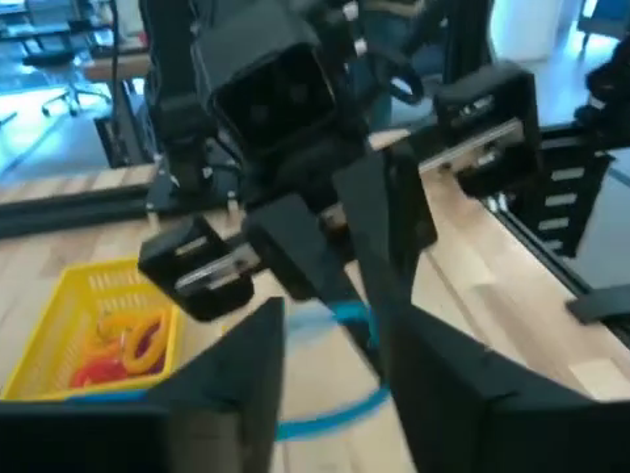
Say which is nearer to the lens: point [302, 225] or point [168, 40]. Answer in a sentence.
Between point [302, 225] and point [168, 40], the one more in the foreground is point [302, 225].
Give the depth of point [385, 164] relative to the camera. Answer in a sentence.
Along the camera's viewing axis, point [385, 164] is 0.164 meters out.
Point [83, 38] vs point [219, 114]: is the first one nearer the camera? Reply YES or NO.
NO
Which is the more faraway one, point [8, 92] or point [177, 260]? Answer in a sentence.
In terms of distance to the camera, between point [8, 92] and point [177, 260] the larger belongs to point [8, 92].
Estimate, in the real 3D scene, the distance from point [385, 164] to point [219, 114]. Answer in a sentence.
distance from point [385, 164] to point [219, 114] is roughly 0.067 meters
